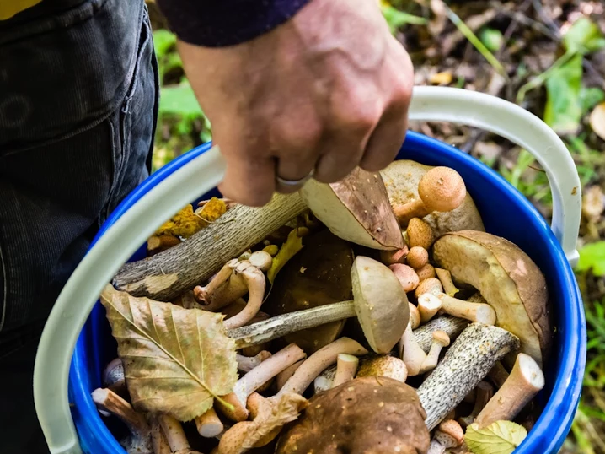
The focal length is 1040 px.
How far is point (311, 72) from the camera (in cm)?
38.3
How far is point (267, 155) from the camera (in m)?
0.397
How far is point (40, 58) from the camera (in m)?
0.480
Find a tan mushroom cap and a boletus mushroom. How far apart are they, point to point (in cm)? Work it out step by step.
Tan mushroom cap: pixel (502, 283), depth ≈ 57.0 cm
Boletus mushroom: pixel (364, 306), depth ≈ 53.6 cm
Difference in the image plane ≈ 7.4 cm
Depth difference = 57.0 − 53.6 = 3.4 cm
Distance = √(difference in the image plane² + depth difference²) = √(7.4² + 3.4²) = 8.1 cm
